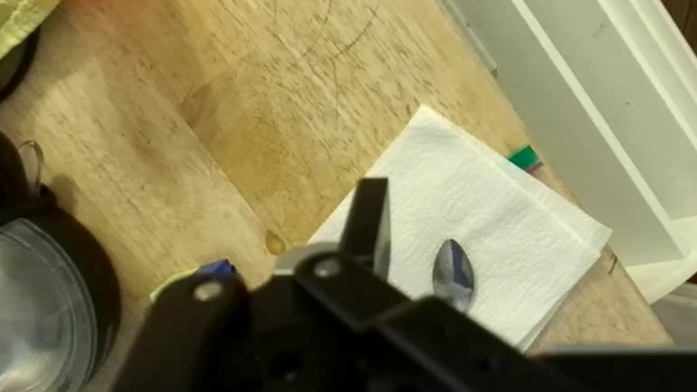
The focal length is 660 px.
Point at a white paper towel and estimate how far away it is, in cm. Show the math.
Pixel: (466, 199)
Opposite edges: (370, 169), (563, 299)
Apparent size = sqrt((563 - 370)**2 + (299 - 169)**2) = 233 px
Real size ~ 14.3 cm
Depth = focal length * real size / apparent size = 660 * 14.3 / 233 = 40.5 cm
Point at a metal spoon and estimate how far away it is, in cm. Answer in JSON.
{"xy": [451, 264], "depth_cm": 40.3}
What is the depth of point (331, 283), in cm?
11.0
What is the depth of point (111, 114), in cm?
42.1
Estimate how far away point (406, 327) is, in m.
0.091
